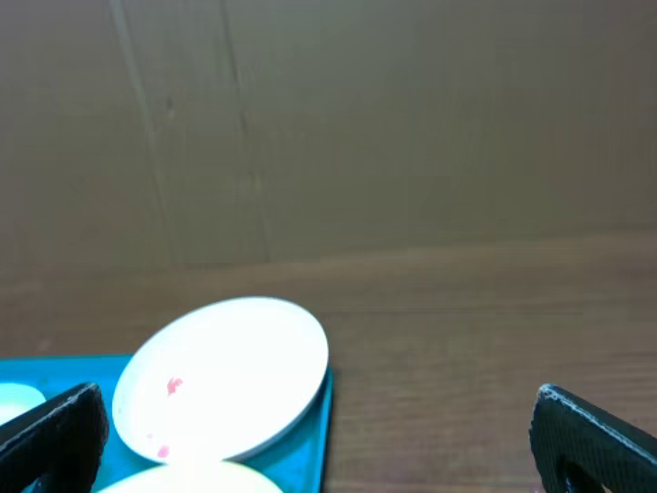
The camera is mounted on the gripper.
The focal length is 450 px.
Input: What depth does the camera see the surface at (149, 296) at, in millimeters? Tell me briefly.
Output: Depth: 603 mm.
Input: Locate a white plate and estimate the distance from the camera (millimeters).
Output: (225, 373), 410 mm
Input: Assess if the surface at (122, 275) is at a larger distance from the camera than the surface at (226, 37).
Output: yes
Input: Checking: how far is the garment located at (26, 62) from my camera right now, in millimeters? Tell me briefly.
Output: No garment in view, so I can't say.
